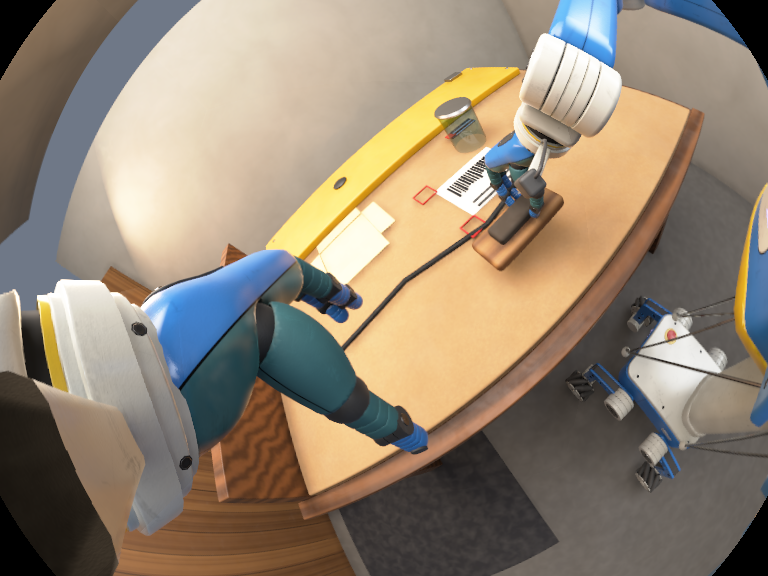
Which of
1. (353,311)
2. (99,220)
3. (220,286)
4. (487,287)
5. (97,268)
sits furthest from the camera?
(97,268)

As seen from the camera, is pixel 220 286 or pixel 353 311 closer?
pixel 220 286

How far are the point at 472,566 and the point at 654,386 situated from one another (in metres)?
0.974

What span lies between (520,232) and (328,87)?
1244 millimetres

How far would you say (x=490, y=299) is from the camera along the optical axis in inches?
16.32

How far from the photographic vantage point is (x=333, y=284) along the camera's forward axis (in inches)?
6.55

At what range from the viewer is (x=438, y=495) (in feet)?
2.847

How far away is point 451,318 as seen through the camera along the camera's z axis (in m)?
0.442

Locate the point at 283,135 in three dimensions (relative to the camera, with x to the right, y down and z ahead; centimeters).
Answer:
(-50.3, -76.3, 109.7)

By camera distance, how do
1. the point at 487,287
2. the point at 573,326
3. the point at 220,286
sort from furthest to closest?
the point at 487,287
the point at 573,326
the point at 220,286

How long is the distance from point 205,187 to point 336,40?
998 millimetres

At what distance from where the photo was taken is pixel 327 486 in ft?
1.333

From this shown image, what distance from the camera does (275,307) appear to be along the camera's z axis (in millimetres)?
83

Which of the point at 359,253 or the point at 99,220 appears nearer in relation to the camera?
the point at 359,253

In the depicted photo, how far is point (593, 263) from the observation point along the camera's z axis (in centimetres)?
32.6

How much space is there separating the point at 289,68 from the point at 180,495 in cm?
144.8

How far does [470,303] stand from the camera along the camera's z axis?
0.434m

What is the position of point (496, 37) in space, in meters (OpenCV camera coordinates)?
(0.750, -1.669, 1.065)

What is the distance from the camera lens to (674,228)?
689mm

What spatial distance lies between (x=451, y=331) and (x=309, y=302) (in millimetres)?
299

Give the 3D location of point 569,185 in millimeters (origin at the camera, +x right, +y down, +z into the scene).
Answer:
(370, -204, 406)

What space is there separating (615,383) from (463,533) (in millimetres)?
833

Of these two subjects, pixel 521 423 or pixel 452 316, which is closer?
pixel 452 316
